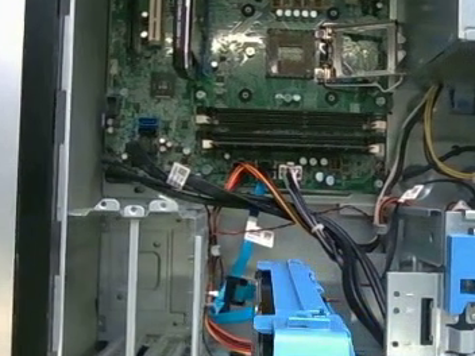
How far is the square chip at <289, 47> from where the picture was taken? 46.5 centimeters.
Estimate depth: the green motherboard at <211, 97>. 46.4 centimeters.
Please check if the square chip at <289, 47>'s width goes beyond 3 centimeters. Yep.
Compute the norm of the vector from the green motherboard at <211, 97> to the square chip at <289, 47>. 8.1 centimeters.
